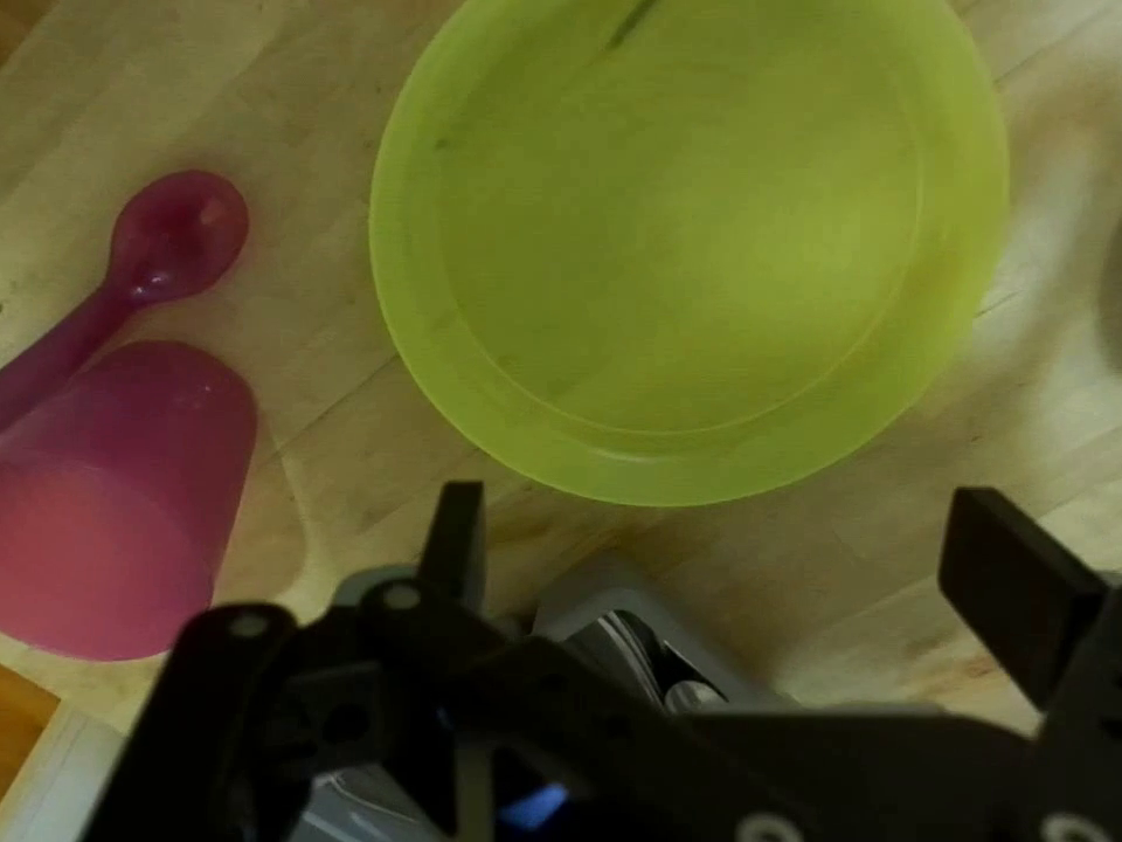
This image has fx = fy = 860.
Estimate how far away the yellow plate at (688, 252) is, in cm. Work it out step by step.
Actual size ≈ 18.4 cm
Edge pixels: (371, 253), (1001, 253)
Apparent size = 1001 - 371 = 630 px
Depth = focal length * actual size / apparent size = 860 * 18.4 / 630 = 25.1 cm
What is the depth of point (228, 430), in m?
0.27
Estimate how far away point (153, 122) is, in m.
0.25
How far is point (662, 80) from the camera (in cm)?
24.3
